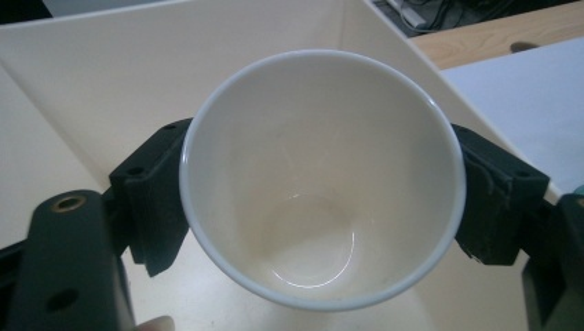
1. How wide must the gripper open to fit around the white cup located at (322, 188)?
7.9 centimeters.
